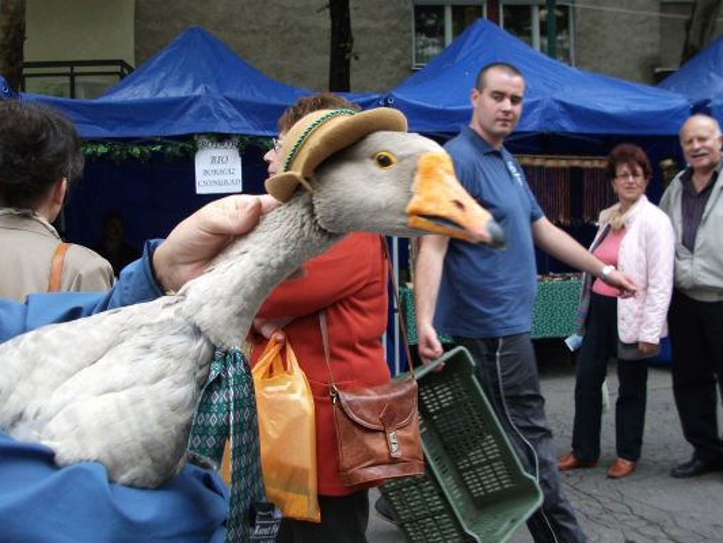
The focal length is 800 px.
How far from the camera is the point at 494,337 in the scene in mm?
3285

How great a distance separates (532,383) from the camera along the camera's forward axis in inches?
132

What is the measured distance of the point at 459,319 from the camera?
133 inches

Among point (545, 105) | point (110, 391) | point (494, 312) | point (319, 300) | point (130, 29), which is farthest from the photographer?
point (130, 29)

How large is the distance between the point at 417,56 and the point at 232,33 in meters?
3.13

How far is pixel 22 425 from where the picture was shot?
50.1 inches

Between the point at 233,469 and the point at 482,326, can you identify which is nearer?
the point at 233,469

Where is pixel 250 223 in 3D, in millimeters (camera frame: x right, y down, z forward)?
(-201, -87, 1447)

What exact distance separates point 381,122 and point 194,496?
70cm

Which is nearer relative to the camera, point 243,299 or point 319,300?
point 243,299

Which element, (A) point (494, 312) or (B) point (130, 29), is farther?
(B) point (130, 29)

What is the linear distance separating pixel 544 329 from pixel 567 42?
7652mm

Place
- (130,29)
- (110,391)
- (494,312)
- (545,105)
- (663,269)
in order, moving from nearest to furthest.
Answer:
(110,391), (494,312), (663,269), (545,105), (130,29)

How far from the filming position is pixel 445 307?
3466 millimetres

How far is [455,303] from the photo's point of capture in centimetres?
338

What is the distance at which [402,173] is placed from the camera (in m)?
1.32

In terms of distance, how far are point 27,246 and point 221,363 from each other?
1.06m

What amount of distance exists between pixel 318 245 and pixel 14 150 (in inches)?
38.8

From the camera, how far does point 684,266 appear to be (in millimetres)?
4772

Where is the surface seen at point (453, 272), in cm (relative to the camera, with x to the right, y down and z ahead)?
(38, 0, 335)

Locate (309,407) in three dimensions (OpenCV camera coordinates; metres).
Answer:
(-0.15, 0.40, 2.33)

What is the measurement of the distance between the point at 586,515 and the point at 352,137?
12.0 feet

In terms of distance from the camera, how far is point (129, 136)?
6615mm
